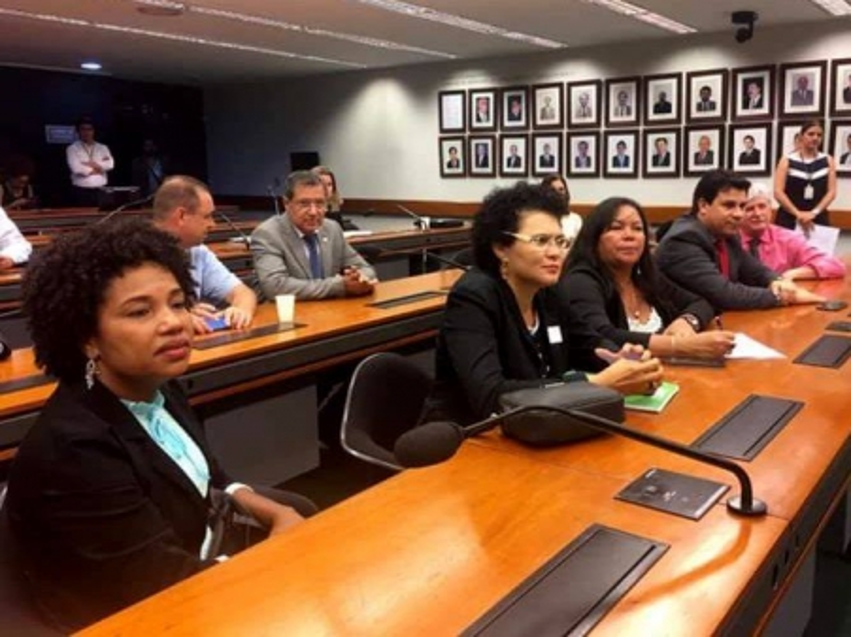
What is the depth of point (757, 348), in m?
2.39
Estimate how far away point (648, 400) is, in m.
1.88
